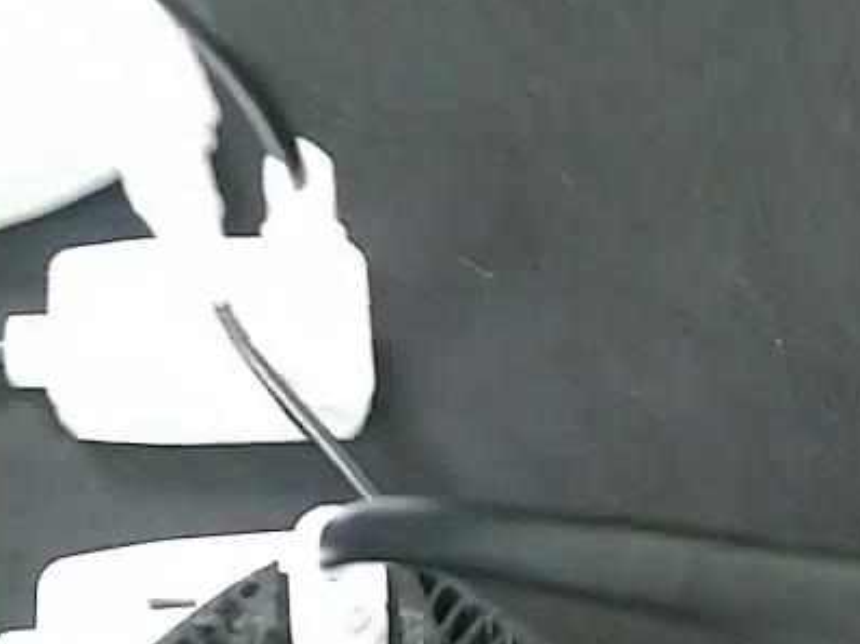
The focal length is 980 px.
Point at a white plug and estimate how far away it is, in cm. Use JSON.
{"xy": [132, 357], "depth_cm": 15.2}
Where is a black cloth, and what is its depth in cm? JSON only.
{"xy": [737, 240], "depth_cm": 18.9}
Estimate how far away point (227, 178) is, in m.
0.18
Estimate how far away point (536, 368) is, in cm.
17.8
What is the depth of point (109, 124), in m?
0.15
